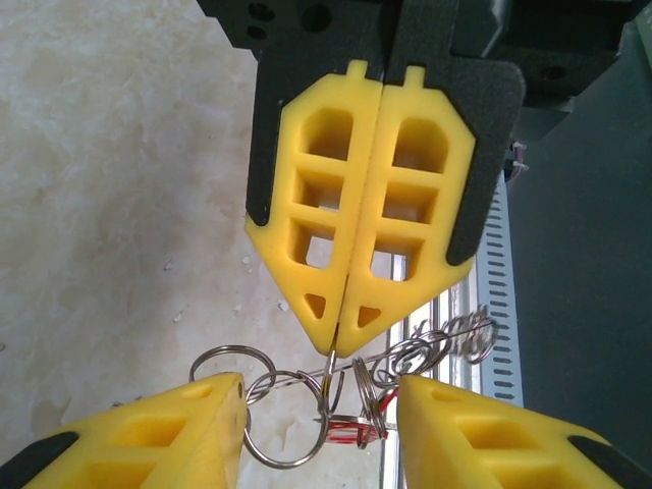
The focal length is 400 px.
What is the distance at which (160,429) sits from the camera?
0.073 m

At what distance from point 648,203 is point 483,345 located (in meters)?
0.291

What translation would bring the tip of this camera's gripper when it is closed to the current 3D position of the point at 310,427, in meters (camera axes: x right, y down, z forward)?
(-0.008, 0.119, 0.248)

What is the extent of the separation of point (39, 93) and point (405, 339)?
1.561 ft

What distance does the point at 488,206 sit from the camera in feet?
0.264

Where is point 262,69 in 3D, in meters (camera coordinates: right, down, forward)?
(-0.012, -0.037, 0.082)

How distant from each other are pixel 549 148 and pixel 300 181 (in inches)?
19.78

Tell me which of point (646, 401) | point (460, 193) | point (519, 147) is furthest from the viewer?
point (519, 147)

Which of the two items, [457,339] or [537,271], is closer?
[457,339]

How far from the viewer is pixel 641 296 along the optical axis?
0.423m

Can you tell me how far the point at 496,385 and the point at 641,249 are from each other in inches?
9.65

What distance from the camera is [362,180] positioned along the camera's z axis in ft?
0.274

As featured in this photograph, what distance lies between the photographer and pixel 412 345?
37.5cm

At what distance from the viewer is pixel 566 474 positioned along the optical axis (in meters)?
0.056

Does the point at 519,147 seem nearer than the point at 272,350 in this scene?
No

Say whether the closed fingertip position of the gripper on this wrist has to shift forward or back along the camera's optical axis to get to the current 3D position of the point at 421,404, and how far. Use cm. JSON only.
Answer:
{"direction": "back", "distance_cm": 1.8}

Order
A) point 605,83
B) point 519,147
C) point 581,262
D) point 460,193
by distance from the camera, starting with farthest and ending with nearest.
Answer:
point 605,83 > point 519,147 > point 581,262 > point 460,193

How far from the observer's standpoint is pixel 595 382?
0.383 m

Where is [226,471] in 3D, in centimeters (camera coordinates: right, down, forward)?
(-1.8, 4.3, 7.7)

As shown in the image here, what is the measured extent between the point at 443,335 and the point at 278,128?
34.1cm

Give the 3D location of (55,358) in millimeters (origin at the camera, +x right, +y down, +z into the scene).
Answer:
(-227, 95, 341)

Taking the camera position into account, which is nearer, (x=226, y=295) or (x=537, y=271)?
(x=226, y=295)

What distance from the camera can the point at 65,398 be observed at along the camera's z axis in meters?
0.330

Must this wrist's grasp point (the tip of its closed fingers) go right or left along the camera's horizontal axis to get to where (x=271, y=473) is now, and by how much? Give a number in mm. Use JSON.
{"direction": "left", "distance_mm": 40}

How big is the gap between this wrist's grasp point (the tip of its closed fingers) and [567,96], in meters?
0.104

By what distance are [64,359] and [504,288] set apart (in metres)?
0.419

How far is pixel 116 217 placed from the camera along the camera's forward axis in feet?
1.298
